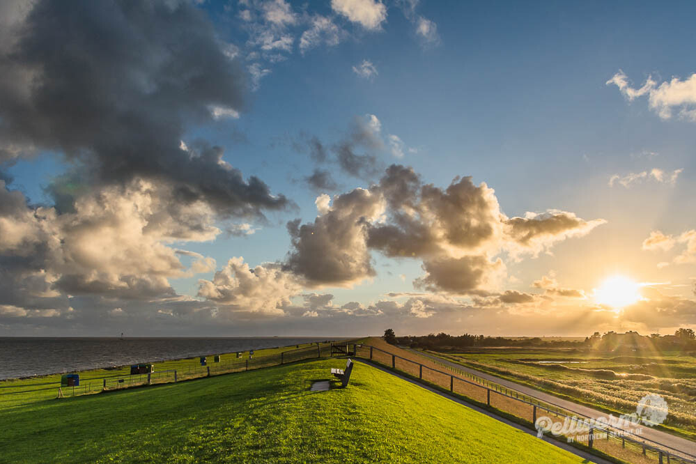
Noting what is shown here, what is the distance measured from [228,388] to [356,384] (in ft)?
27.7

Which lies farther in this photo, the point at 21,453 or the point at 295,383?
the point at 295,383

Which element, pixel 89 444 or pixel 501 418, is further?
pixel 501 418

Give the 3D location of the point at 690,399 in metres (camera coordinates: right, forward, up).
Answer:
(49.95, 54.36, -24.59)

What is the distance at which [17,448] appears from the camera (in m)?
15.5

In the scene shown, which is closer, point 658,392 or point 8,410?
point 8,410

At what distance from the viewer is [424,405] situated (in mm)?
18204

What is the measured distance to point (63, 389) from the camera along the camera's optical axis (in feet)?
128

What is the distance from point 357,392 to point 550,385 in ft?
168

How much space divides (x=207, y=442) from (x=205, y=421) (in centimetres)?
284

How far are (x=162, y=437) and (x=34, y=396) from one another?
3365cm

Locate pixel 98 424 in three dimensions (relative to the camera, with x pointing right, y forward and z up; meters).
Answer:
(-12.17, 18.15, -9.45)

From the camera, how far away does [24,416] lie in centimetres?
2302

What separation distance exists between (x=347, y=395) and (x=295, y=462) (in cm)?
712

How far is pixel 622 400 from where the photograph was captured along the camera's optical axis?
47.1 meters

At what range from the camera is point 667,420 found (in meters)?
38.2

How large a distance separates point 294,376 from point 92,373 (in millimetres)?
59950

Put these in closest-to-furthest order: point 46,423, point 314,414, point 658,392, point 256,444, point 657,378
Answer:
point 256,444, point 314,414, point 46,423, point 658,392, point 657,378

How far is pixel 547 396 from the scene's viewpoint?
151ft

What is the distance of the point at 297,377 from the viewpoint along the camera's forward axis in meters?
22.2

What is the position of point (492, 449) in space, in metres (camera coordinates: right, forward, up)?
(5.17, 13.30, -7.79)

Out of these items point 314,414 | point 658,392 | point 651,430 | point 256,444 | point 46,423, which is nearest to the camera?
point 256,444

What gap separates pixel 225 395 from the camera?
20362 mm
